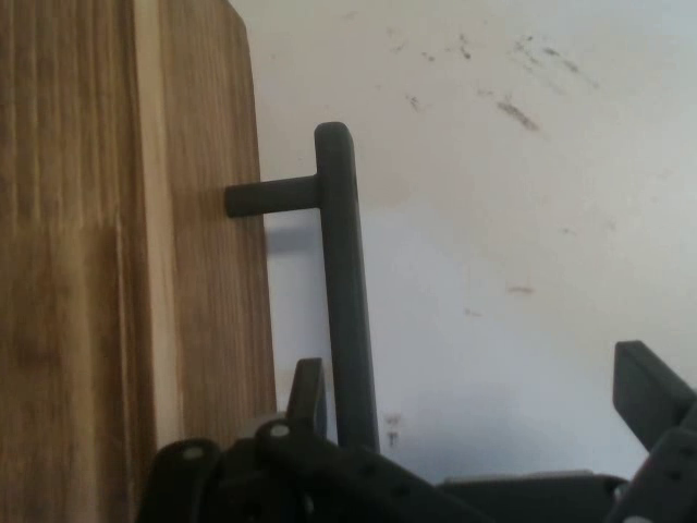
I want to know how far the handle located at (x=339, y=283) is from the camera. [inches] Roughly 10.4 in from the viewpoint.
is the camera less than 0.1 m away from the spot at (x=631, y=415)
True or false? False
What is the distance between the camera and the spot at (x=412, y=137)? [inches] Its depth is about 13.3 in.
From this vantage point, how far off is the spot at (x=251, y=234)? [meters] Estimated at 0.319 m.
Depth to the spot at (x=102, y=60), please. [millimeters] Around 223 mm.
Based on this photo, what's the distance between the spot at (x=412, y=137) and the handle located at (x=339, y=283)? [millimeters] ~109 mm
